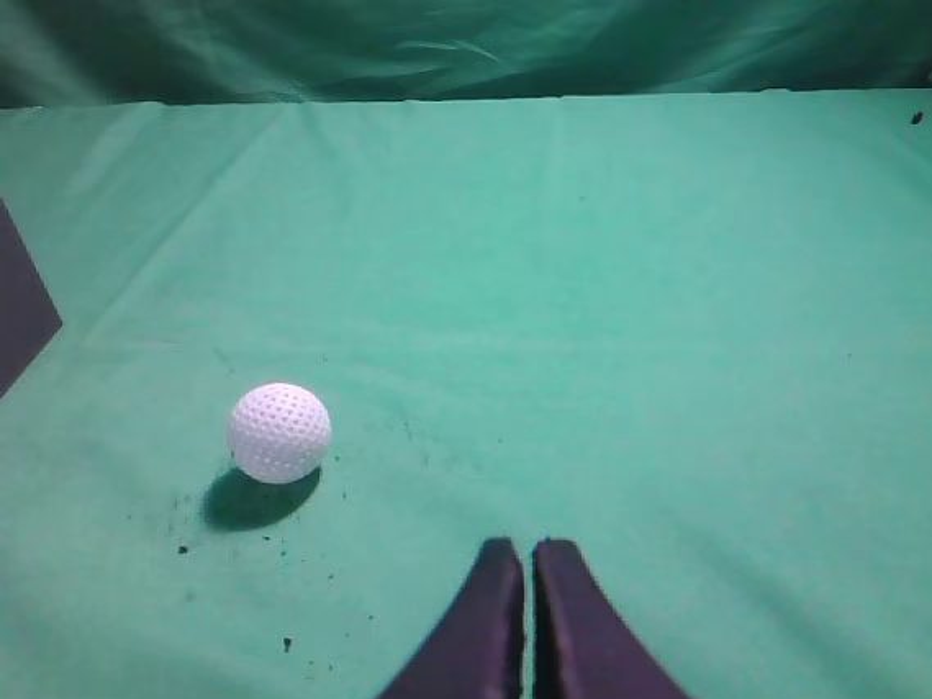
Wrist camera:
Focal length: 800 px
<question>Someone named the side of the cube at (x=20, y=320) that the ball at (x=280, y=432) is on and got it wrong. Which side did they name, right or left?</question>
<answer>Left</answer>
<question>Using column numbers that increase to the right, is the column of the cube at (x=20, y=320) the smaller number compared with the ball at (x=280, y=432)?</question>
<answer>Yes</answer>
